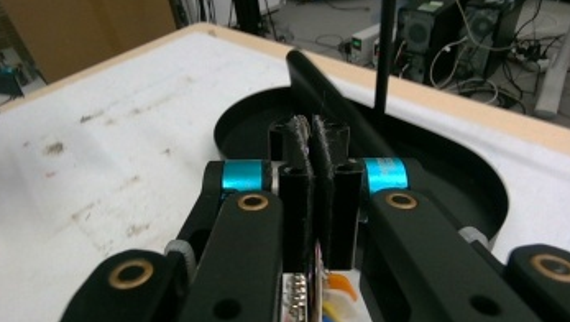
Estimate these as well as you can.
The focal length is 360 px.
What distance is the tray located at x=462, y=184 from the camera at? Close to 32.9 cm.
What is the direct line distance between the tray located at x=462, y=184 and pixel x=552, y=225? 7.3 cm or so.
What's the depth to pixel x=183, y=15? 200.1 cm or so.
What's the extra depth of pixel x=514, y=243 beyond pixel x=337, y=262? Around 18.8 cm deeper.
